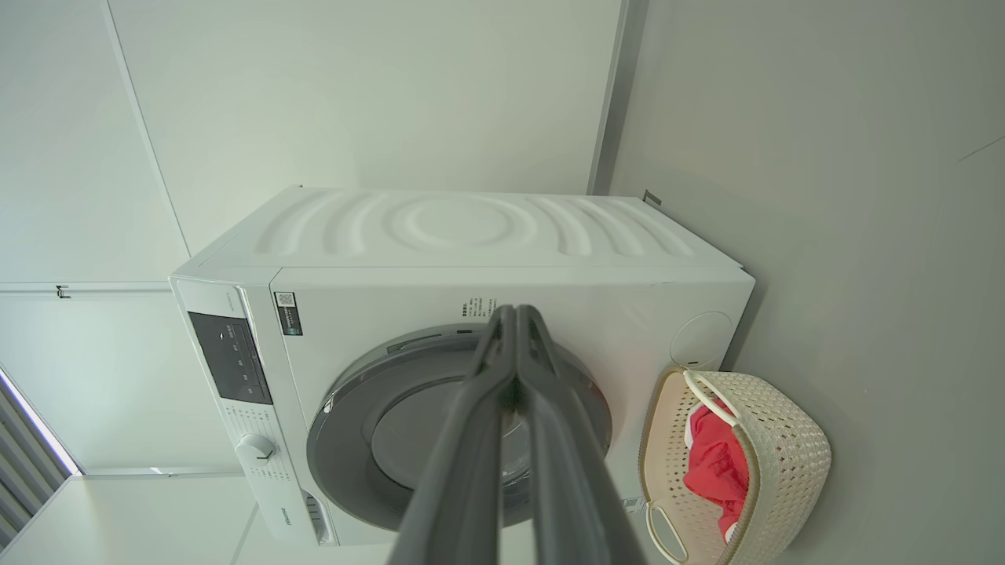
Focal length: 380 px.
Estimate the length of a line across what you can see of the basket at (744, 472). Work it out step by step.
Real size ~ 26.9 cm
Edges: (640, 462), (824, 480)
Size in the image = sqrt((824 - 640)**2 + (480 - 462)**2) = 185 px
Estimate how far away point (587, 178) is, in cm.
106.3
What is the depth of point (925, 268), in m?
0.365
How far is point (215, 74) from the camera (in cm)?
86.1
